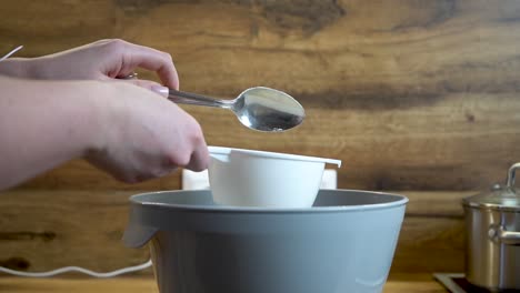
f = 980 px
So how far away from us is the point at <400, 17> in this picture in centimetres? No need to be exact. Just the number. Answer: 117
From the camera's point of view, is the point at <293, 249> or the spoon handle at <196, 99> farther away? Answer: spoon handle at <196, 99>
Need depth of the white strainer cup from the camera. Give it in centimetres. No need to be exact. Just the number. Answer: 89
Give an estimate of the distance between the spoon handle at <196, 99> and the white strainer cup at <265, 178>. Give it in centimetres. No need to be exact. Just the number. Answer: 11
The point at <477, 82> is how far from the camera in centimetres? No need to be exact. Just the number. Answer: 117
